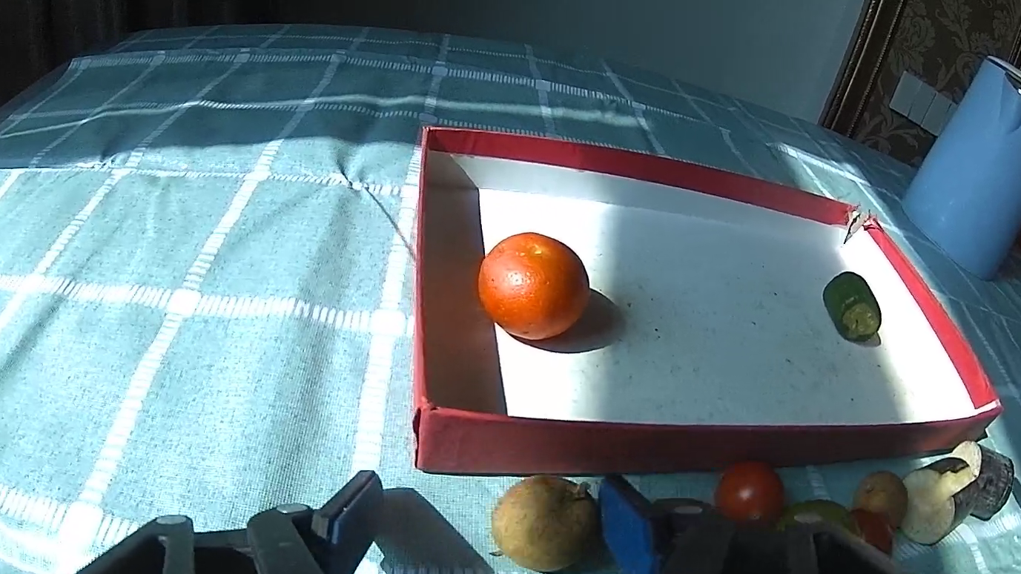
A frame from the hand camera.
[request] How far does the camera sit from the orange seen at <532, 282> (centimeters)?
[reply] 20.5 cm
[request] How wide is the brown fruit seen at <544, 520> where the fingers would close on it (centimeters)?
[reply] 2.8 cm
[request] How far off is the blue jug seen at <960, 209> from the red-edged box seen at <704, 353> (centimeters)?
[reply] 46.0 cm
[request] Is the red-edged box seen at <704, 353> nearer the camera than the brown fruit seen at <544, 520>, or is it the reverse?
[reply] The brown fruit
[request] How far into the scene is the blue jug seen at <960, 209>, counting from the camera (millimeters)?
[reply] 415 mm
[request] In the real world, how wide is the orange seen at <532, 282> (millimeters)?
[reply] 43 mm
